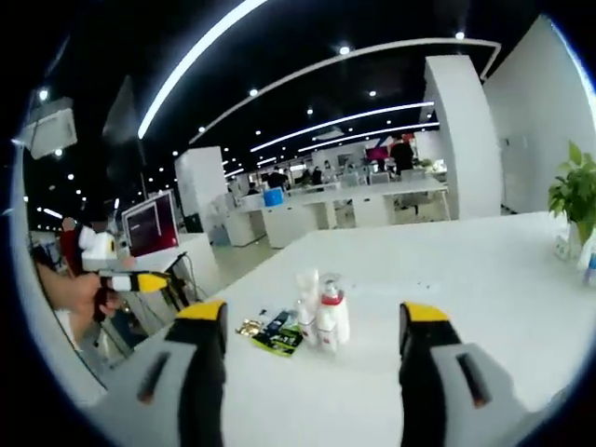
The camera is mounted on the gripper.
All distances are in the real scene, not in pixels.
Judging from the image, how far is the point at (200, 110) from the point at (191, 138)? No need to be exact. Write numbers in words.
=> one hundred twenty-one centimetres
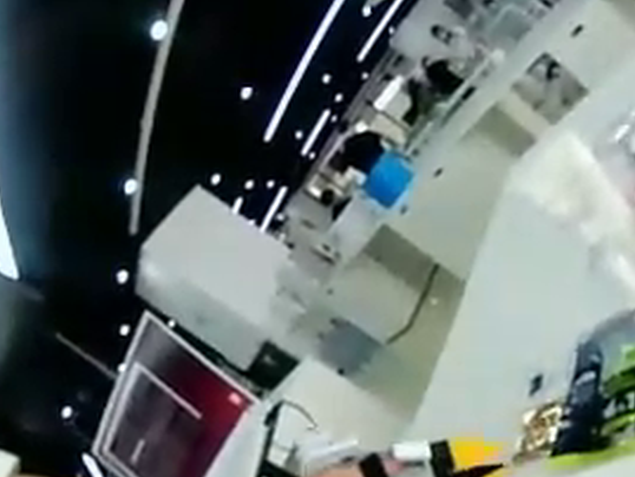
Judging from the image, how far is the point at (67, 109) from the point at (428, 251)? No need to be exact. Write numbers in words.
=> two hundred sixty-three centimetres
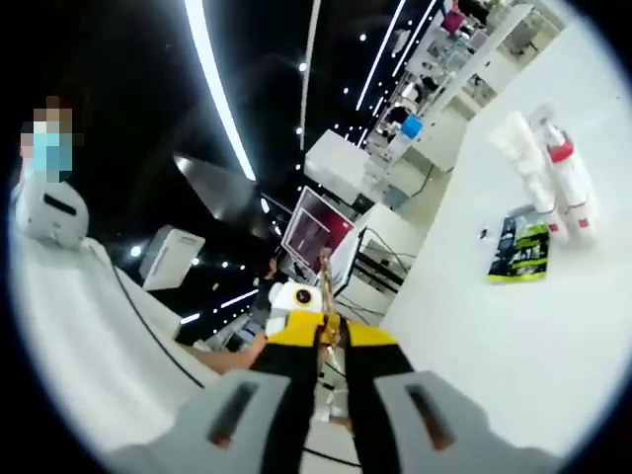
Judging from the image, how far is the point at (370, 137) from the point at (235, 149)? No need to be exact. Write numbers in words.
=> three hundred seventy-three centimetres
